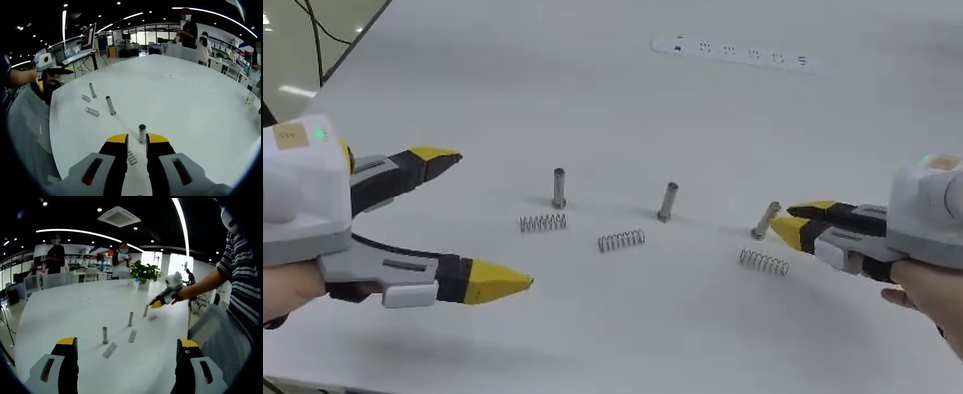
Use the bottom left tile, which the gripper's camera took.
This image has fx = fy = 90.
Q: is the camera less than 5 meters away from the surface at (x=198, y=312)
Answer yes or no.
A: Yes.
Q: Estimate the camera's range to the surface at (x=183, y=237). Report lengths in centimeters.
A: Somewhere near 252.8 centimeters.
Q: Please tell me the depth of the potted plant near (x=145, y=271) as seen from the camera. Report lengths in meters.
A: Estimated at 0.918 meters.
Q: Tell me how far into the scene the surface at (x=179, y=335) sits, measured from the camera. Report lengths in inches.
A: It's about 11.0 inches away.
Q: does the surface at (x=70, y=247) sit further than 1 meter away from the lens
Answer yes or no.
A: Yes.
